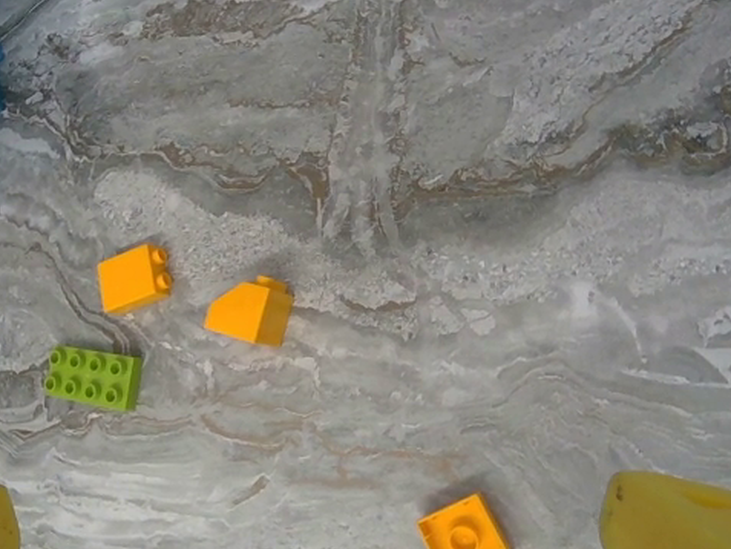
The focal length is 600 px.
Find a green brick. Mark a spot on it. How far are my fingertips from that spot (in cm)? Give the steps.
Where the fingertips would meet: at (309, 506), depth ≈ 9.3 cm
Green brick: at (88, 378), depth ≈ 36.0 cm
Forward = object depth - fingertip depth = 36.0 - 9.3 = 26.7 cm
Right of the fingertips ≈ -13.0 cm
Down from the fingertips ≈ 2.4 cm
Straight-line distance = sqrt(forward^2 + right^2 + down^2) = sqrt(26.7^2 + (-13.0)^2 + 2.4^2) = 29.8 cm
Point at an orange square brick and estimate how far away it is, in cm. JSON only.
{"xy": [462, 535], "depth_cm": 26.5}
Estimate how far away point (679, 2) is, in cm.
27.6
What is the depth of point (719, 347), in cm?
24.7
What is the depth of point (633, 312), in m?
0.262
